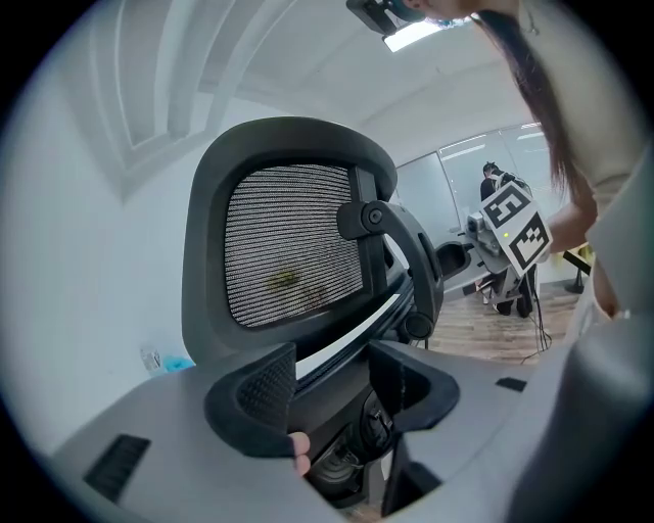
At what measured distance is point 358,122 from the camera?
5.256 feet

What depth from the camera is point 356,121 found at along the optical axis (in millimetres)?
1585

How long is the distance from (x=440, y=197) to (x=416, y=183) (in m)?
0.446

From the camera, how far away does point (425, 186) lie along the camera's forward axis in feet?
6.656

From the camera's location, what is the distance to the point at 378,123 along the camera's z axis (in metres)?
1.601

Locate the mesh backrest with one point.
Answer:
[291, 246]

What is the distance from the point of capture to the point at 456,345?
1139mm

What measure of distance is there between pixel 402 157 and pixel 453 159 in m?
0.794

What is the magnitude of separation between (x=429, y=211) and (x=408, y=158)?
36.69 inches

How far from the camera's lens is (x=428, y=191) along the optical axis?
2.021m

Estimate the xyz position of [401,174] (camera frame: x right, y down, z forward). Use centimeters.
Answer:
(119.8, -144.2, 219.8)

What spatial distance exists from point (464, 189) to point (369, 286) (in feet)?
8.952

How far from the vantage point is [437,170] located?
1.833 meters

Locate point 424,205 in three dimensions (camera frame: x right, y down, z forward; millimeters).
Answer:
(1521, -882, 2125)

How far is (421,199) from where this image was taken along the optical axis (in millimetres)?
2127
